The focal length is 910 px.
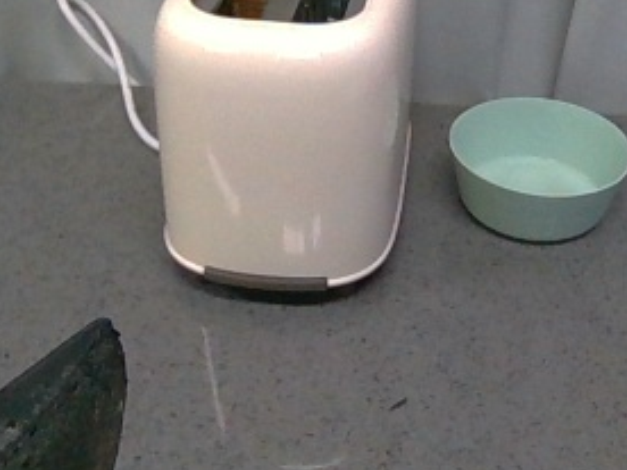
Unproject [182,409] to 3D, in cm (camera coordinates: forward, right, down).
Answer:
(46.1, -6.3, 8.6)

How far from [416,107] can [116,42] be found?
245 mm

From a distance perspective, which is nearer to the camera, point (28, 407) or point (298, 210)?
point (28, 407)

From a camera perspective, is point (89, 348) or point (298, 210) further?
point (298, 210)

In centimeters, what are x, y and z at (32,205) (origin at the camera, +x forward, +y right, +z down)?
(60.6, -17.9, -2.0)

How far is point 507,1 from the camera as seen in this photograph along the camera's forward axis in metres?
0.656

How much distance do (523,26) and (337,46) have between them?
281 millimetres

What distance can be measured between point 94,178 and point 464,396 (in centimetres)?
30.4

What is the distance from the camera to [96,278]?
1.787 feet

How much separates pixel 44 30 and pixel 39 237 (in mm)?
237

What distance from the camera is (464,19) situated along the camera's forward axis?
661mm

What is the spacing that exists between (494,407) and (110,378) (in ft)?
1.245

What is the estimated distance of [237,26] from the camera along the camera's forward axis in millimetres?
437

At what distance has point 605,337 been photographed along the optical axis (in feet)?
1.624

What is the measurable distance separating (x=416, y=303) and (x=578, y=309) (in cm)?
9.3

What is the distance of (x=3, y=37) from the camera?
74.7 cm

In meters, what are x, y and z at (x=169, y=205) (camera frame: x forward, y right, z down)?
(0.510, -0.078, -0.017)

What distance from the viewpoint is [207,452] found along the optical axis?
438 mm

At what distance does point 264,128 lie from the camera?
0.452 m

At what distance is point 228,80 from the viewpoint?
441 millimetres
